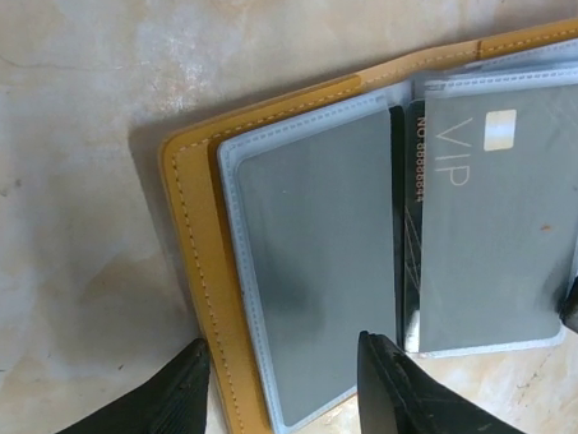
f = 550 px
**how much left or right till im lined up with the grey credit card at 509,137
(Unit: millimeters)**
61 mm to the right

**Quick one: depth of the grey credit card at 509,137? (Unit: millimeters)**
Roughly 152 mm

